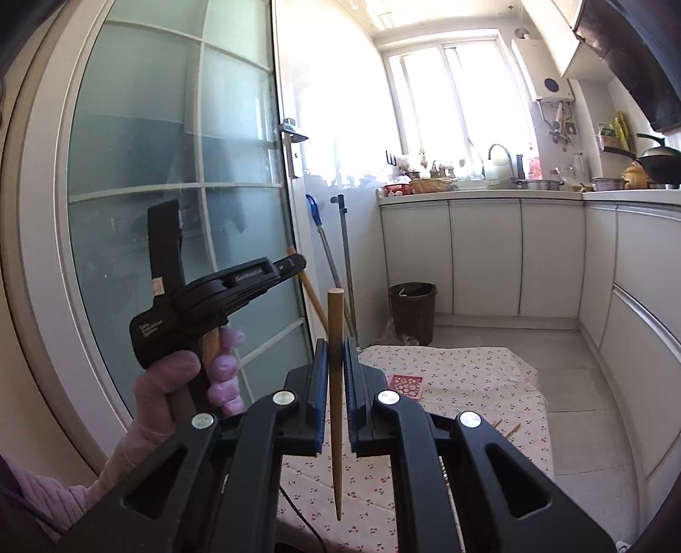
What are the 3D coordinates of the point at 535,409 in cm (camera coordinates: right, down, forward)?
(46.6, 29.9, 42.4)

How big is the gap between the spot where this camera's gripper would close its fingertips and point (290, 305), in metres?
0.580

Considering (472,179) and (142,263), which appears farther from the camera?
(472,179)

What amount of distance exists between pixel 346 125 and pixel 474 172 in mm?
1075

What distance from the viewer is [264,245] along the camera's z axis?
609mm

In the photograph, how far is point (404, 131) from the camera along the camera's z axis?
1870 millimetres

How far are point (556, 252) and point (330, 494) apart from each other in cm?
144.0

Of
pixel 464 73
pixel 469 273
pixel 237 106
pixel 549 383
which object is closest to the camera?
pixel 237 106

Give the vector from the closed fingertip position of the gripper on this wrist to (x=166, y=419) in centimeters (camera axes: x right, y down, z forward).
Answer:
(-13.1, 6.9, 2.0)

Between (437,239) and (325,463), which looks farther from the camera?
(437,239)

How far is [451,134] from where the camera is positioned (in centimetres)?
167.5

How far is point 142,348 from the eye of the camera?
13.5 cm

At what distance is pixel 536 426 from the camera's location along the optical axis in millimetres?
378

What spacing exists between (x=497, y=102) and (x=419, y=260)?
1.478 metres

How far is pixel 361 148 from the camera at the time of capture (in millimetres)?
1292

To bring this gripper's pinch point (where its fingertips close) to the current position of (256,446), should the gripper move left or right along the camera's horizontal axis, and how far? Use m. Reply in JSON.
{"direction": "left", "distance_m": 0.023}

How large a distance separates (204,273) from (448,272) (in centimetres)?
127.3

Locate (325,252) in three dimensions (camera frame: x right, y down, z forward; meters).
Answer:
(-0.039, -0.110, 0.980)

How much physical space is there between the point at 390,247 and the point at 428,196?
1.253 feet

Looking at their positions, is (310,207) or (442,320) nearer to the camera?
(310,207)

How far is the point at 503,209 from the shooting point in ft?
3.665

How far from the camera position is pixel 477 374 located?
610 millimetres

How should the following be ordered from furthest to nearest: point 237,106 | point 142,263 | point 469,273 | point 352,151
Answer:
point 469,273
point 352,151
point 237,106
point 142,263

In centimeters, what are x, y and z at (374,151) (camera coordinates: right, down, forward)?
(23.2, -78.8, 143.5)

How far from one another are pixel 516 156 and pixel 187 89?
1845mm

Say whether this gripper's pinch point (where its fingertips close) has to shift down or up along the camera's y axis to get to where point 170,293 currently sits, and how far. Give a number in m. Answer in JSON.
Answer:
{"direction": "up", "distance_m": 0.028}

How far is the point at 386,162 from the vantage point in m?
1.613
